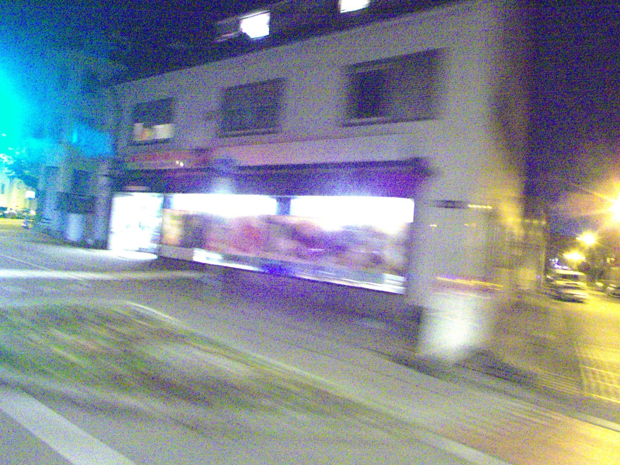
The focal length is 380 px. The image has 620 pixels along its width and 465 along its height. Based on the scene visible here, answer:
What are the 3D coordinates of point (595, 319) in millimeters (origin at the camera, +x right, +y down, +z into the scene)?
(12310, 3626, 15987)

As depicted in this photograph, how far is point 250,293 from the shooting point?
9733 mm

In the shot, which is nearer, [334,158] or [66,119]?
[334,158]

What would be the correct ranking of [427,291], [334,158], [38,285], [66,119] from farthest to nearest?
1. [66,119]
2. [334,158]
3. [427,291]
4. [38,285]

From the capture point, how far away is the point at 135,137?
16267 mm

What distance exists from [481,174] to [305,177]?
176 inches

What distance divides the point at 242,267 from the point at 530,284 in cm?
3759

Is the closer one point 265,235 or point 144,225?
point 265,235

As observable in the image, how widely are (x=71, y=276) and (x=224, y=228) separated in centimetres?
458

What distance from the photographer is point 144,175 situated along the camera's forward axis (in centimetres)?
1419

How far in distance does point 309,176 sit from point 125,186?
855 centimetres

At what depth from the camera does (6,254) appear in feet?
35.9

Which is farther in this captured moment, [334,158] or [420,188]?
[334,158]

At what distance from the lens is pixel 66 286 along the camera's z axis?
750cm

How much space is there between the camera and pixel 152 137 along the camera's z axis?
51.0 feet

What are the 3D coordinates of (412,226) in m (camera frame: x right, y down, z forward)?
(2.42, -0.15, 8.90)

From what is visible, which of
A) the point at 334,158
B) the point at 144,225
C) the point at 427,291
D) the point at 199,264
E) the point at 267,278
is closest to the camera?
the point at 427,291

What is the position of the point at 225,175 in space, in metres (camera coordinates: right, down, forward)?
(-1.77, -1.14, 8.13)

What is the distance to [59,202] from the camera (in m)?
22.6

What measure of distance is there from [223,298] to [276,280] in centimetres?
254

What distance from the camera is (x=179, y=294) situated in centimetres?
847

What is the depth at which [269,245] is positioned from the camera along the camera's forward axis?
11216 mm

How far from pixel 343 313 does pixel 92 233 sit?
13.5 m
